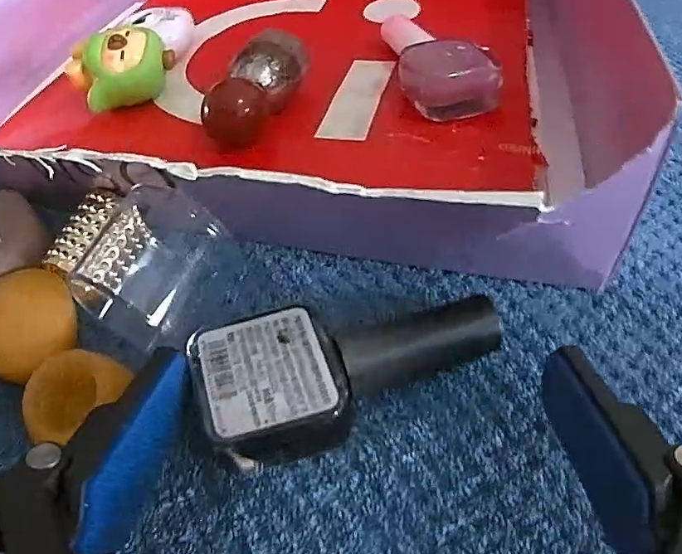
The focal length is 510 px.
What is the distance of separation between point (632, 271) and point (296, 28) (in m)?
0.214

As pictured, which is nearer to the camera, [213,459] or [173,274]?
[213,459]

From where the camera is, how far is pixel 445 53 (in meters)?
0.190

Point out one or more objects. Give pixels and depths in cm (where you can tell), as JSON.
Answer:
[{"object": "gold-studded clear bottle", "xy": [133, 250]}, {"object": "black nail polish", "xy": [282, 383], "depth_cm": 11.3}]

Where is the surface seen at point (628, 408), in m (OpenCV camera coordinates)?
(0.053, 0.026, 0.082)

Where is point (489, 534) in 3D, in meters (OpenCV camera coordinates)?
(0.033, 0.061, 0.104)

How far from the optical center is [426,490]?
11.3 centimetres

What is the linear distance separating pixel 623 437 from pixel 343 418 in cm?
5.9

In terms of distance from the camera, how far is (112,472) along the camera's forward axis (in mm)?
77

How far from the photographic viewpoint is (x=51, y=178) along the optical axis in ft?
0.482

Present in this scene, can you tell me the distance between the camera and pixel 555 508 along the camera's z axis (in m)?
0.105

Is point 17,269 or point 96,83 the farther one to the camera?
point 96,83

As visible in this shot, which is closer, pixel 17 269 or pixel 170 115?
pixel 17 269

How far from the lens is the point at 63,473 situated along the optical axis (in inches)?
2.79

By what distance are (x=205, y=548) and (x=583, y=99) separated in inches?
7.80

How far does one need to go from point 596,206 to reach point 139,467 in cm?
11.5

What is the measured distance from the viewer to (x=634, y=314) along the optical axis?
135 mm

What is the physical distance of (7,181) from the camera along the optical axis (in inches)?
6.40
